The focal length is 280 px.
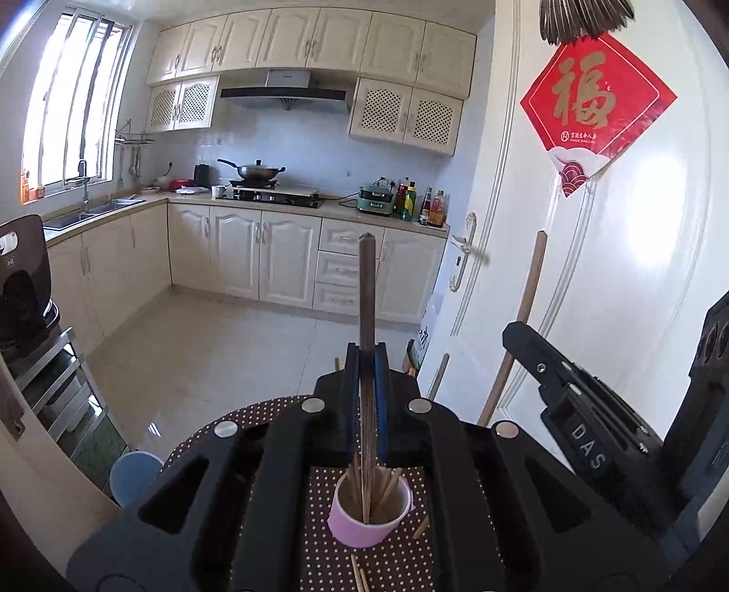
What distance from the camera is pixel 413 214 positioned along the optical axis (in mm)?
1880

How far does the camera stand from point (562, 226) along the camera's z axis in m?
0.438

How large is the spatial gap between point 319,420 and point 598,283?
1.585 feet

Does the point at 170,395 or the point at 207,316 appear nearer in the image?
the point at 170,395

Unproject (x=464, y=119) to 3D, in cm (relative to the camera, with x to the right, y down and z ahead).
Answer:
(64.5, -109.8, 159.6)

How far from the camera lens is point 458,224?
5.282 ft

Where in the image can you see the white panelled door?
(638,273)

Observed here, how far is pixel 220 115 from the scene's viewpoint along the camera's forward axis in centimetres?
176.1

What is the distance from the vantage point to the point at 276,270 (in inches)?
71.89

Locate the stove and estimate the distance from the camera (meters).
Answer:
(295, 200), 1.812 meters

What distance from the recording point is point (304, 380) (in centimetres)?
142.5

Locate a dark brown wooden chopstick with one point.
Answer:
(365, 291)

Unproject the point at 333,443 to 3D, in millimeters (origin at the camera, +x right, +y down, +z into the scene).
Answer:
(-10, 44, 69)

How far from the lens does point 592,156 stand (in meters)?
0.340

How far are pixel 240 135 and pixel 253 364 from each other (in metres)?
1.728

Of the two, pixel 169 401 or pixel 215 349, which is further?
pixel 215 349

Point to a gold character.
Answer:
(592, 95)

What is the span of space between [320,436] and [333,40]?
6.803 ft

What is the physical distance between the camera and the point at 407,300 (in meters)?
1.924

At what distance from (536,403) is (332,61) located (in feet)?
6.575

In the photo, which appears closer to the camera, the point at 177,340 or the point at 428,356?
the point at 428,356
